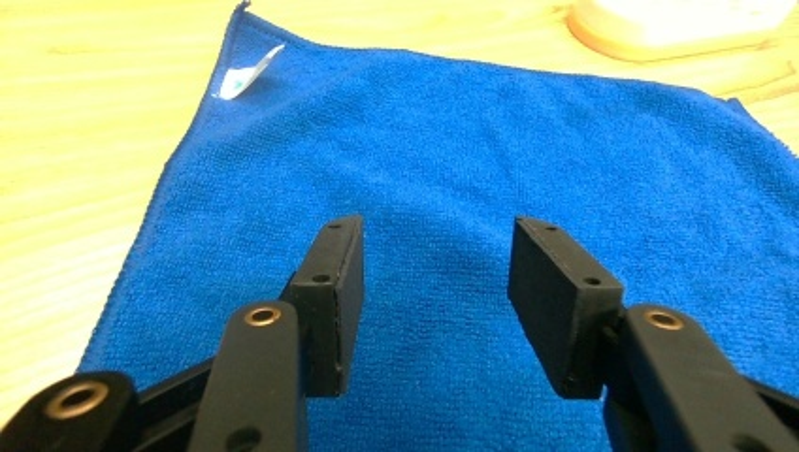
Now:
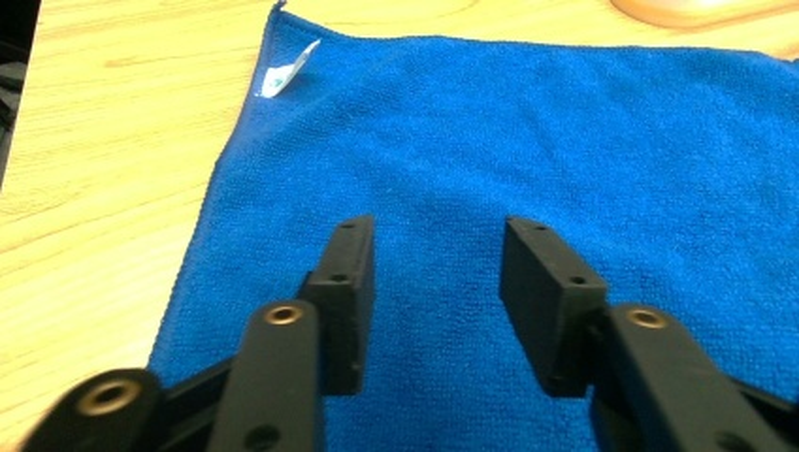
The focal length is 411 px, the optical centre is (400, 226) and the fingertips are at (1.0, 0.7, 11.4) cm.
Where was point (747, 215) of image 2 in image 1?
[685, 241]
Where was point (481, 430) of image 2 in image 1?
[429, 449]
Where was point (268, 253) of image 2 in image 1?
[217, 262]
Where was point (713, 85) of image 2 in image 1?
[659, 117]
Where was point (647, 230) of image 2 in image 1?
[596, 252]
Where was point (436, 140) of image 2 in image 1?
[397, 153]
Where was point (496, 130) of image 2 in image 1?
[457, 147]
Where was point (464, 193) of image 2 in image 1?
[423, 208]
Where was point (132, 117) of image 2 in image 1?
[75, 110]
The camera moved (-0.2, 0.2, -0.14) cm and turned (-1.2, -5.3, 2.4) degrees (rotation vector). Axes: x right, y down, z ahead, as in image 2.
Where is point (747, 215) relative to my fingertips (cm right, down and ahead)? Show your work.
Match in image 1: (685, 241)
Lens distortion: small
Corrected for the turn = (685, 241) rotated by (1.2, 5.3, -2.4) degrees = (745, 220)
Disparity in y = 220 - 215 = 5 px, too small to triangulate
Depth by eye: about 16.3 cm
Right of the camera = (x - centre x) * depth / focal length = (747 - 400) * 16.3 / 411 = 13.8 cm
Down from the camera = (y - centre y) * depth / focal length = (215 - 226) * 16.3 / 411 = -0.4 cm
From the fingertips = (right, down, depth) - fingertips = (13.8, -0.4, 16.3) - (1.0, 0.7, 11.4) = (12.8, -1.1, 4.9) cm
Between the fingers? no
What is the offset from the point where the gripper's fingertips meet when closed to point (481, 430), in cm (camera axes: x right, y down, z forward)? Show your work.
Match in image 1: (429, 449)
Lens distortion: small
Corrected for the turn = (429, 449) rotated by (1.2, 5.3, -2.4) degrees = (476, 438)
Disparity in y = 438 - 430 = 8 px, too small to triangulate
Depth by eye: about 12.0 cm
Right of the camera = (x - centre x) * depth / focal length = (481 - 400) * 12.0 / 411 = 2.4 cm
Down from the camera = (y - centre y) * depth / focal length = (430 - 226) * 12.0 / 411 = 6.0 cm
From the fingertips = (right, down, depth) - fingertips = (2.4, 6.0, 12.0) - (1.0, 0.7, 11.4) = (1.4, 5.3, 0.6) cm
Between the fingers? no
